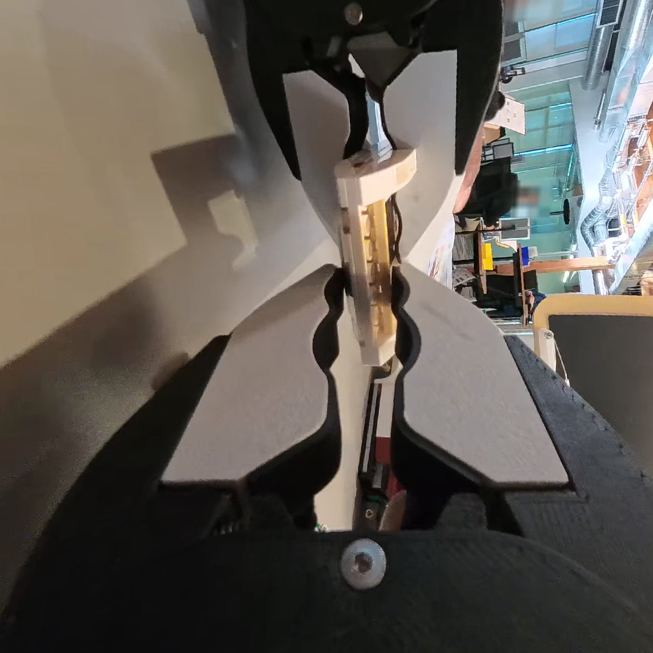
> Would the pale table at (33, 133) be more than 49 mm from the camera in this shot?
a) Yes
b) No
a)
> From where the camera is, is the spot at pixel (371, 519) the more distant one compared to the spot at pixel (427, 35)?
a) No
b) Yes
b)
> quick q: the spot at pixel (94, 220) under 60 mm from the cam?
a) No
b) Yes
a)
> Calculate the distance from the spot at pixel (139, 34) to the pale table at (33, 133).
a) 28 mm
b) 15 mm
c) 54 mm
d) 101 mm
c)
> Quick one: the spot at pixel (479, 422) nearer the lens than the spot at pixel (460, 62)?
a) No
b) Yes
b)
